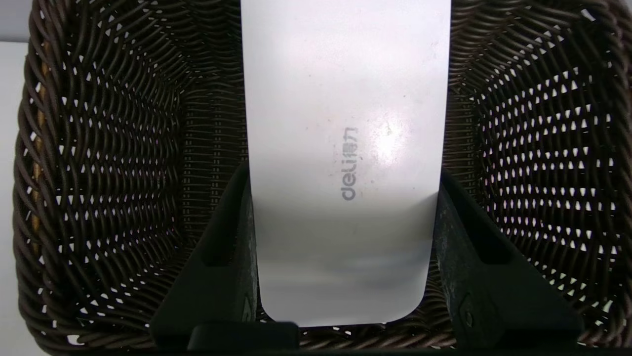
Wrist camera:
- viewer distance to the point at (x=80, y=136): 0.158 m
- viewer distance to the point at (x=587, y=303): 0.164 m
- viewer distance to the point at (x=328, y=127): 0.105 m
- viewer distance to the point at (x=518, y=227): 0.215 m
- viewer distance to the point at (x=141, y=277): 0.180 m
- viewer distance to the point at (x=180, y=97): 0.241 m
